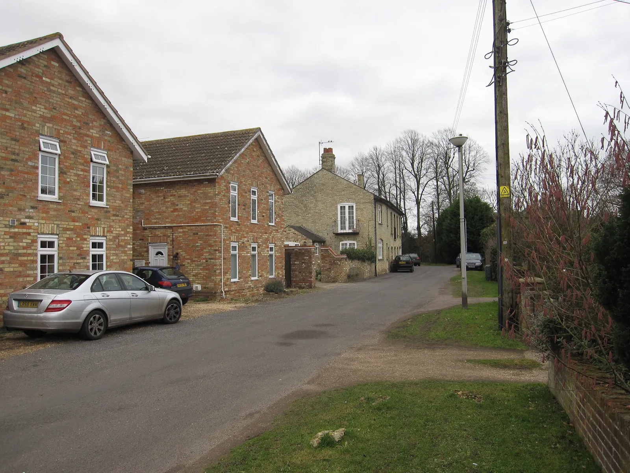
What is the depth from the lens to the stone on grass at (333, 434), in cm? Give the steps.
Edge pixels: (310, 441), (344, 433)
True size across the line of sight ≈ 35.2 cm
Apparent size = √((344 − 310)² + (441 − 433)²) = 35 px
Focal length ≈ 490 px
Depth = focal length × true size / apparent size = 490 × 35.2 / 35 = 492.8 cm
